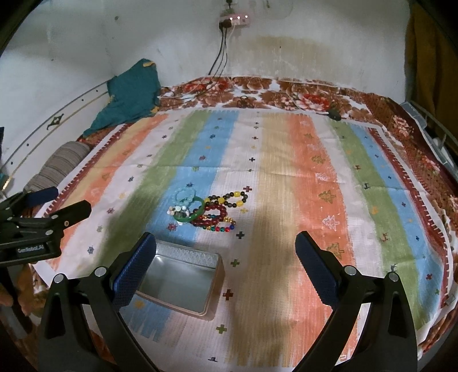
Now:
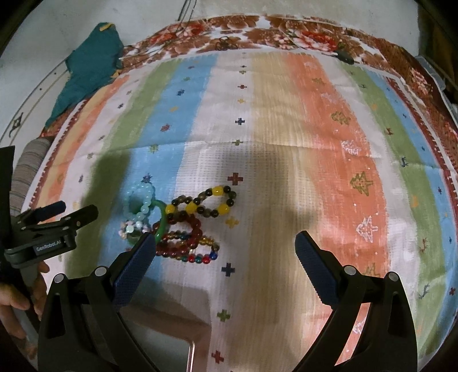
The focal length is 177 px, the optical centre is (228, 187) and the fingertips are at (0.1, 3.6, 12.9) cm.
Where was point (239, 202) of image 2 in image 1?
[248, 201]
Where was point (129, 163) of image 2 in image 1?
[176, 175]
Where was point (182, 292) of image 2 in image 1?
[208, 248]
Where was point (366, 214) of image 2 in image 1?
[330, 213]
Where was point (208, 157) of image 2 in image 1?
[232, 176]
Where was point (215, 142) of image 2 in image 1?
[236, 169]
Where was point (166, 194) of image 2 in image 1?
[203, 194]
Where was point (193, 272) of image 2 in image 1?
[217, 236]
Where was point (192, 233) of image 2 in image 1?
[219, 215]
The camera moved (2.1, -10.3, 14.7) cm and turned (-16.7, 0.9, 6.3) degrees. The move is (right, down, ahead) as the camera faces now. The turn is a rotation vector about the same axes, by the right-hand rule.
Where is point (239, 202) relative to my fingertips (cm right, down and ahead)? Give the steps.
Match in image 1: (248, 201)
Lens distortion: small
With the camera's turn undone = (248, 201) rotated by (16.7, -0.9, -6.3) degrees = (244, 147)
Shift in y = 147 - 202 = -55 px
Pixels from centre = 147 - 187 = -40 px
Depth = (focal length × move down - pixels from centre × move ahead) / shift = (177 × (-10.3) - (-40) × 14.7) / (-55) = (-1823.1 - (-588)) / (-55) = -1235.1 / (-55) = 22.5 cm
Right of the camera = (x - centre x) × depth / focal length = (239 - 228) × 22.5 / 177 = 1.4 cm
Down from the camera = (y - centre y) × depth / focal length = (202 - 187) × 22.5 / 177 = 1.9 cm
From the fingertips = (right, down, depth) - fingertips = (1.4, 1.9, 22.5) - (0.1, 3.6, 12.9) = (1.3, -1.7, 9.6) cm
Would closing now pinch that exact spot? no
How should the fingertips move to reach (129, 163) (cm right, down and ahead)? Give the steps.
Match in image 1: (176, 175)
Lens distortion: too large to triangulate
Depth ≈ 27.8 cm
Right of the camera ≈ -17.6 cm
Down from the camera ≈ -4.2 cm
From the fingertips = (right, down, depth) - fingertips = (-17.6, -4.2, 27.8) - (0.1, 3.6, 12.9) = (-17.7, -7.8, 14.9) cm
Would closing now pinch that exact spot? no
